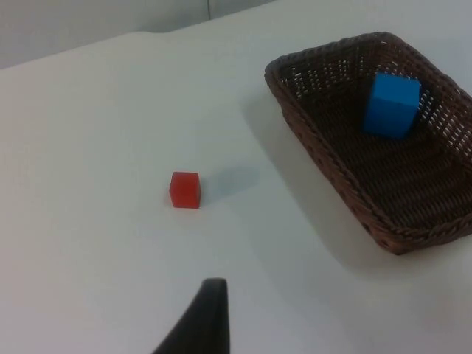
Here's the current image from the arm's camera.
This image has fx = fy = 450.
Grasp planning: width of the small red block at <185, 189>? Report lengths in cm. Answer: 3 cm.
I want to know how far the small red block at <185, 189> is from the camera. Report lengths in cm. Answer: 48 cm.
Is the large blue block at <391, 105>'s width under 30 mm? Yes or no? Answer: No.
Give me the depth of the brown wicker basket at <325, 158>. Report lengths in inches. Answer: 18 in.
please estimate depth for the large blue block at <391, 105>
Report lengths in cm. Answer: 50 cm.
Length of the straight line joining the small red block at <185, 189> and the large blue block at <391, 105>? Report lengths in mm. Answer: 246 mm.
